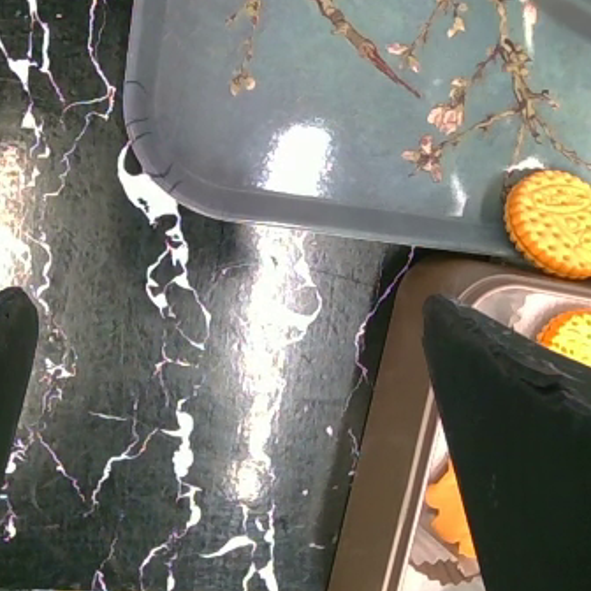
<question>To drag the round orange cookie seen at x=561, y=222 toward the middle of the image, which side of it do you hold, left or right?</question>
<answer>left</answer>
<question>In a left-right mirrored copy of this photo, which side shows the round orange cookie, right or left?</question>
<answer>left</answer>
